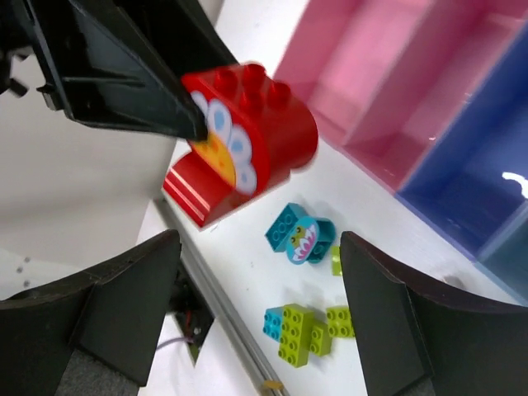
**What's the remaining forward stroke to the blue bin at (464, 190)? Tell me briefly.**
Roughly 107 mm ahead of the tips.

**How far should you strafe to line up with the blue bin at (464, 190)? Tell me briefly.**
Just about 177 mm to the right.

